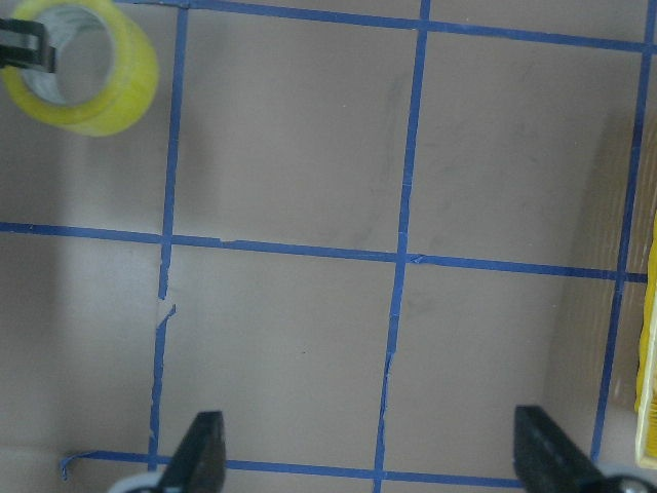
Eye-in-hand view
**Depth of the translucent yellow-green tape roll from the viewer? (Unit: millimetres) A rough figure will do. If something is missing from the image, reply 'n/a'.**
399 mm.

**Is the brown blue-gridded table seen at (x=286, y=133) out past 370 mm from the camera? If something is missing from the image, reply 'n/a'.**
Yes.

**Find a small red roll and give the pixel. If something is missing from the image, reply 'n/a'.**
n/a

